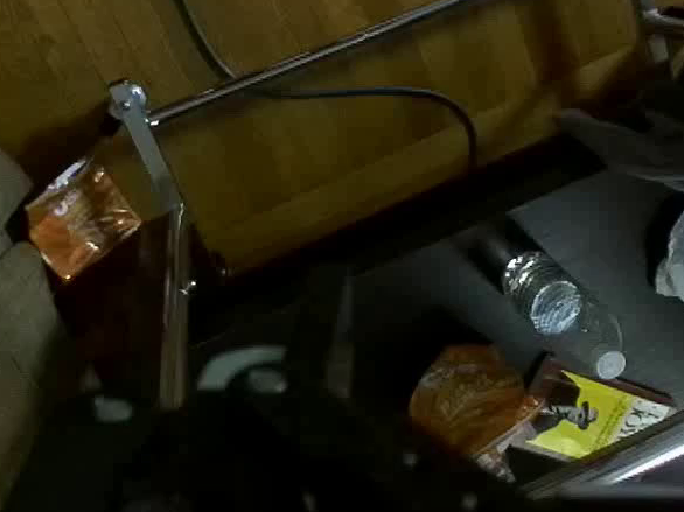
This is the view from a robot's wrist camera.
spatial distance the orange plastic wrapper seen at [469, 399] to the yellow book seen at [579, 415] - 7.3 inches.
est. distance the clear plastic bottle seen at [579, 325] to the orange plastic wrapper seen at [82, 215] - 27.3 inches.
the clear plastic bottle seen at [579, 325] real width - 2.5 inches.
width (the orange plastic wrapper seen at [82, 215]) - 5.2 inches.
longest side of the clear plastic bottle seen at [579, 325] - 6.1 inches.
